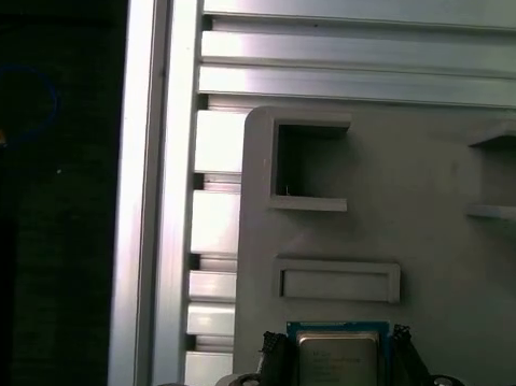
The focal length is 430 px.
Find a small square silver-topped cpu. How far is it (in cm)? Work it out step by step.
Location: (338, 361)
Endpoints: (298, 375), (377, 375)
Apparent size = 377 - 298 = 79 px
Real size ~ 2.7 cm
Distance = focal length * real size / apparent size = 430 * 2.7 / 79 = 14.7 cm
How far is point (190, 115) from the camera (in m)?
0.21
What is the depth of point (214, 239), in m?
0.21
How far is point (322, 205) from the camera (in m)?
0.17
